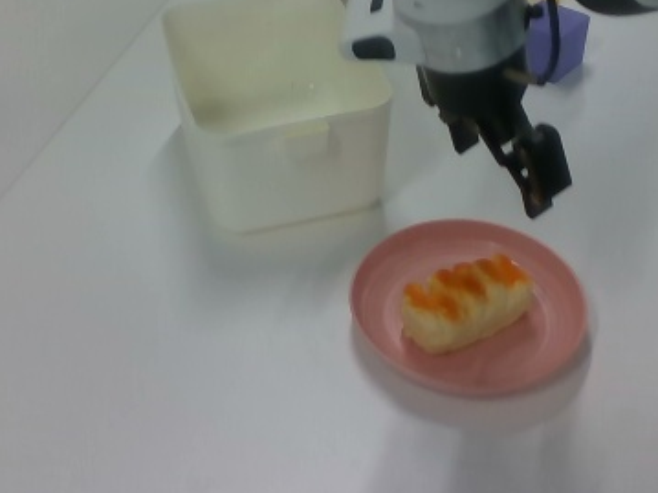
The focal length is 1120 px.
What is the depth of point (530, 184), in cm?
81.2
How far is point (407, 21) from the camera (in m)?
0.743
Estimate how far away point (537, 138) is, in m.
0.783
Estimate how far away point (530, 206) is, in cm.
85.2
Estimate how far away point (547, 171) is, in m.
0.797
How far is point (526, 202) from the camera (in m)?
0.847
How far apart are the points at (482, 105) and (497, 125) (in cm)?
3.0
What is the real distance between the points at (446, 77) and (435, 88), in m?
0.024
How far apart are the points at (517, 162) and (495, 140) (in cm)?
2.4
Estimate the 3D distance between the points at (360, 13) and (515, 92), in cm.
12.4
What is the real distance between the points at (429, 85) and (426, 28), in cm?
8.1
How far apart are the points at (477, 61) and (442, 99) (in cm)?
6.1
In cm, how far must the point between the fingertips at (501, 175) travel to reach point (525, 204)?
5.1
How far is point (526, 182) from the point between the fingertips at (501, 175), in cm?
7.3
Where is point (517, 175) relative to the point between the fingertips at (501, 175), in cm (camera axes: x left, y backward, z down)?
0.4, 7.3, -0.4
